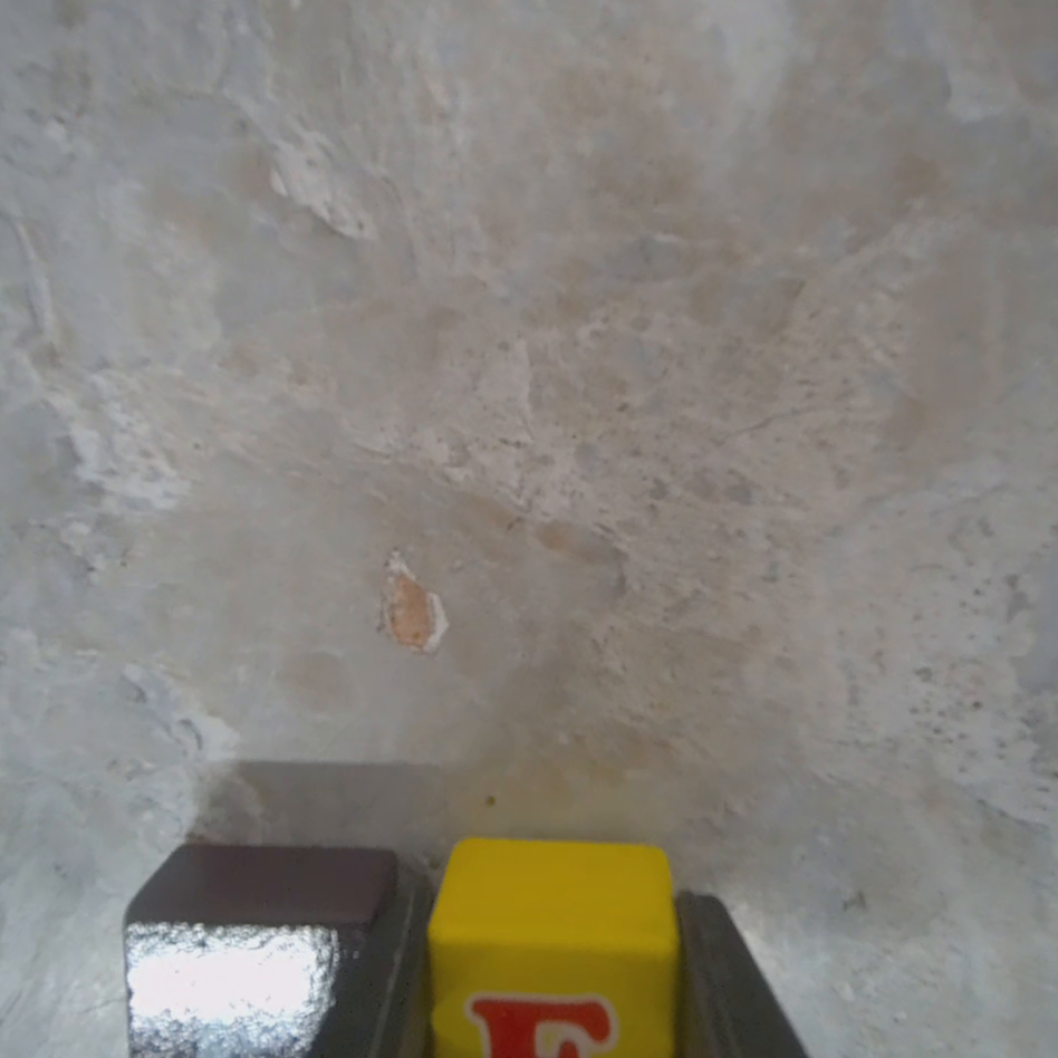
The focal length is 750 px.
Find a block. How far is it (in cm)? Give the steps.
Position in the image: (552, 921)
Edges: (432, 986), (677, 986)
Span in the image = 677 - 432 = 245 px
Real span ≈ 2.6 cm
Depth = focal length · real span / span in the image = 750 · 2.6 / 245 = 8.0 cm
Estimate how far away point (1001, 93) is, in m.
0.095
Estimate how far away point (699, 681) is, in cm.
10.4
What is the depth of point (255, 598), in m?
0.102
